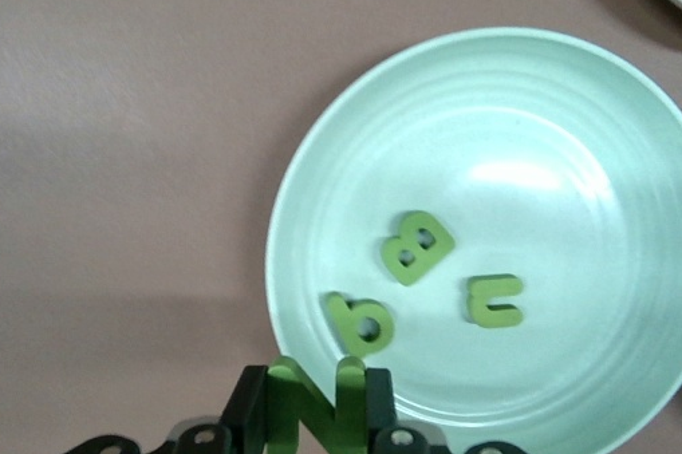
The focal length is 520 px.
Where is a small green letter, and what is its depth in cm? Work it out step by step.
Location: (422, 243)
Edges: (389, 268), (438, 223)
Span in the image = sqrt((438 - 389)**2 + (268 - 223)**2) = 67 px
True span ~ 2.9 cm
Depth = focal length * true span / span in the image = 520 * 2.9 / 67 = 22.5 cm
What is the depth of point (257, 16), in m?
0.224
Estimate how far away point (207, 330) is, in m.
0.240
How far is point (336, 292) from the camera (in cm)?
23.1
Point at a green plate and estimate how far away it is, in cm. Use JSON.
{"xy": [541, 327], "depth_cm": 24.5}
